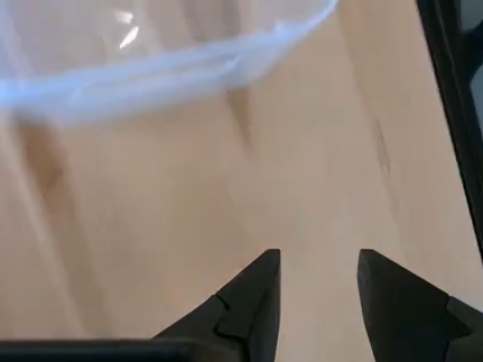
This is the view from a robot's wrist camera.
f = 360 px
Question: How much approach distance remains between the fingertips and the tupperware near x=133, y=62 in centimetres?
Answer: Approximately 9 cm

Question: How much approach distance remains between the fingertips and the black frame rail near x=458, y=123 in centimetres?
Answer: Approximately 13 cm

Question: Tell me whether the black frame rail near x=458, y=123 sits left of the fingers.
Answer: No

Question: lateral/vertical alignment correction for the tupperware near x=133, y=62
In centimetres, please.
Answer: 9 cm left, then 6 cm up

